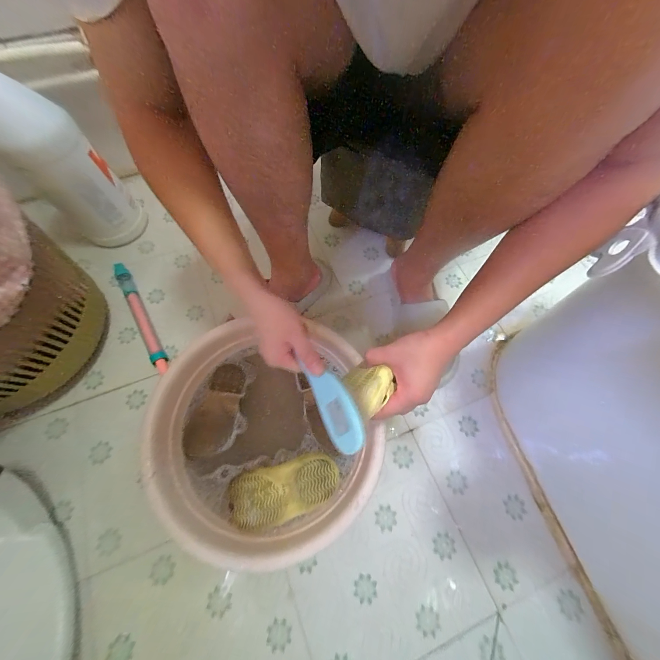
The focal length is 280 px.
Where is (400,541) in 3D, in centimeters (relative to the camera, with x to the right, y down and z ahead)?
(12.2, 36.6, 48.3)

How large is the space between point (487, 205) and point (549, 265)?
9.2cm

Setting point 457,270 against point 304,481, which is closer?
point 304,481

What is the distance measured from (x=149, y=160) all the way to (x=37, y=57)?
1.559 ft

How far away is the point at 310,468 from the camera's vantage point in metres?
0.430

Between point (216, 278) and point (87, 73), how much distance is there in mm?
448

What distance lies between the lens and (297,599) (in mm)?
452

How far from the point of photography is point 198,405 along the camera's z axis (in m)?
0.472

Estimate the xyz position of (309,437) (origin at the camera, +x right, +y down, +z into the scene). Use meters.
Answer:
(-0.034, 0.179, 0.465)

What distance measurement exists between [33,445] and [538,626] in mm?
913

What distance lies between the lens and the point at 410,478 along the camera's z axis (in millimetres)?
520

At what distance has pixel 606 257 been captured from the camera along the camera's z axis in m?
0.287

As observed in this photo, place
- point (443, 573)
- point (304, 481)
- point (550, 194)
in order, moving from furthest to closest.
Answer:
point (443, 573) > point (304, 481) > point (550, 194)

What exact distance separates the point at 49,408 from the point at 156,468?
1.083 ft

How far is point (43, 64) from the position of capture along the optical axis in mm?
506

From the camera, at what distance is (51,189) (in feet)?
1.785

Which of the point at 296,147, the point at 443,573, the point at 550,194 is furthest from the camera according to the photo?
the point at 443,573

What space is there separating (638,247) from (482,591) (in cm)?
54.9

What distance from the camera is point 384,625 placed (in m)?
0.441

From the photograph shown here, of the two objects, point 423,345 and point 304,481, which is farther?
point 304,481

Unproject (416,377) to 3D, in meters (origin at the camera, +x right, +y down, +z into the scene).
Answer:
(0.109, 0.060, 0.349)

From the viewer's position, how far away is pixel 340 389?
331 mm
